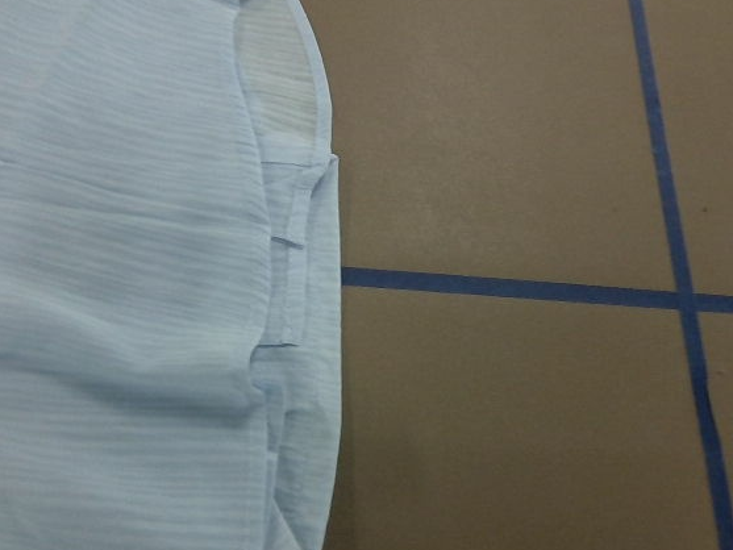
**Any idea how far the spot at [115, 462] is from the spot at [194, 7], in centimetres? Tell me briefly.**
About 25.4 cm apart.

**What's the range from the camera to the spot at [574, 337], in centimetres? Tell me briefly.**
The spot at [574, 337] sits about 30.3 cm away.

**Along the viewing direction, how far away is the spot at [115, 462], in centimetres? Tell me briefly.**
Approximately 25.4 cm.

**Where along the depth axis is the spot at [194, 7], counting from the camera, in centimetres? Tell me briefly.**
The camera is 35.5 cm from the spot at [194, 7].

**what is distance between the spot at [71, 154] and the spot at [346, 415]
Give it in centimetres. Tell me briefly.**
18.9 cm or so.

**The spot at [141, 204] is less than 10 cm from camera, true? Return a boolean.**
false

